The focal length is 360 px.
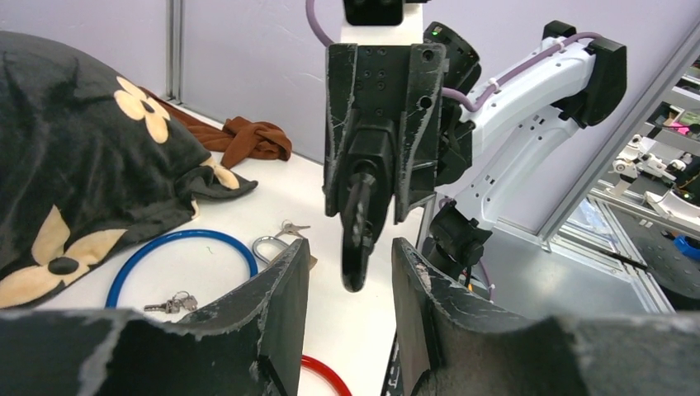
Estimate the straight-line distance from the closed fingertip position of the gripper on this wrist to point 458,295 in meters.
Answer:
0.069

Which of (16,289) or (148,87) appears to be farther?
(148,87)

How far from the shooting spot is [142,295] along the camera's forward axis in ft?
1.481

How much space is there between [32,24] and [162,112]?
0.270 metres

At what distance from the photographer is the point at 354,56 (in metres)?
0.231

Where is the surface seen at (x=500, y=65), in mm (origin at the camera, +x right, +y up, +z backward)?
(293, 271, -717)

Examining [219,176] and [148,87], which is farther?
[148,87]

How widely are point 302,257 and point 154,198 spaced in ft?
1.755

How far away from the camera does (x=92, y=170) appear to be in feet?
1.454

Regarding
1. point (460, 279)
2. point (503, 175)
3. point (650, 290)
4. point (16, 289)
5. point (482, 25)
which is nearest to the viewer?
point (16, 289)

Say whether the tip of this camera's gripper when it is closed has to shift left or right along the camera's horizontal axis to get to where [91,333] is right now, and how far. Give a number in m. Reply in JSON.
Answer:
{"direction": "left", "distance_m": 0.024}

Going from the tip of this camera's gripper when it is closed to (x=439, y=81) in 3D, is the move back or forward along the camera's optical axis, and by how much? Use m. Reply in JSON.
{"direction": "forward", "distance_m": 0.073}

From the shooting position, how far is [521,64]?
1.355 feet

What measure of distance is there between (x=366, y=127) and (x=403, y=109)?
33 mm

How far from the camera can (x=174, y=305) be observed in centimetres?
45.0

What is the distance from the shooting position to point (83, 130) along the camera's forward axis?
17.17 inches

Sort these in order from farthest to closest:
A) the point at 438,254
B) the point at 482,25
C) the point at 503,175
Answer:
the point at 482,25, the point at 438,254, the point at 503,175

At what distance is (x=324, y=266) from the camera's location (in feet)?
1.919

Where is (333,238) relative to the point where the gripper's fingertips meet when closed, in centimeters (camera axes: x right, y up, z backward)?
(-3.9, -5.2, -49.7)

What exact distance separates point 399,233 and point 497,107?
37.4 centimetres

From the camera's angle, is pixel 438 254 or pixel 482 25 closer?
pixel 438 254

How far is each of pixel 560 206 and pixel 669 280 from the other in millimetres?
692

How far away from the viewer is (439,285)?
0.094 metres

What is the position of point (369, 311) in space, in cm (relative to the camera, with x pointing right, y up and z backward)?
(2.1, -16.9, -53.8)

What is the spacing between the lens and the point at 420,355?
0.266 feet

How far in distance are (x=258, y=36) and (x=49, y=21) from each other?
14.79 inches

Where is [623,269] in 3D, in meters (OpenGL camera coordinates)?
(0.655, -0.171, -0.863)
